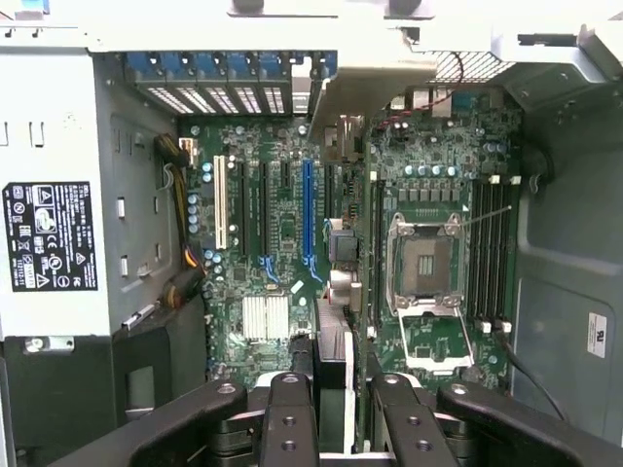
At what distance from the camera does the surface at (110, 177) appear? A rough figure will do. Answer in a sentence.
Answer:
It's roughly 23 cm from the lens.
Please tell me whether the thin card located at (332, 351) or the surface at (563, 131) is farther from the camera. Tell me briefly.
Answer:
The surface at (563, 131), by depth.
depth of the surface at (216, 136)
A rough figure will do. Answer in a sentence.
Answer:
The camera is 36 cm from the surface at (216, 136).
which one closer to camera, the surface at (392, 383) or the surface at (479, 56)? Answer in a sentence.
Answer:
It's the surface at (392, 383).
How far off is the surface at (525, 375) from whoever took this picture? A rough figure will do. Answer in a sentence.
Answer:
It's about 37 cm away.
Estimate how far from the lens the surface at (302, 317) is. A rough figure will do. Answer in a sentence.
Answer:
That's 38 cm.
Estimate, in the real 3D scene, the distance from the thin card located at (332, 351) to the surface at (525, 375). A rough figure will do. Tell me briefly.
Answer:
About 33 cm.
